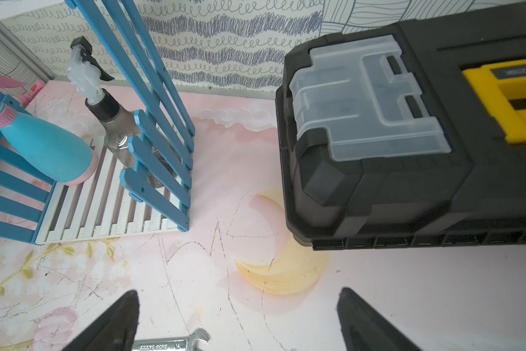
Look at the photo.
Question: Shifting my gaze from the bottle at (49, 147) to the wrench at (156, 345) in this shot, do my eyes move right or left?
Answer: right

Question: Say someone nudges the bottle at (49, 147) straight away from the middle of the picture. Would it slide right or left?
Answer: left

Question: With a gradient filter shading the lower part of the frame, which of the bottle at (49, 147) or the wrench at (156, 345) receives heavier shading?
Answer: the wrench

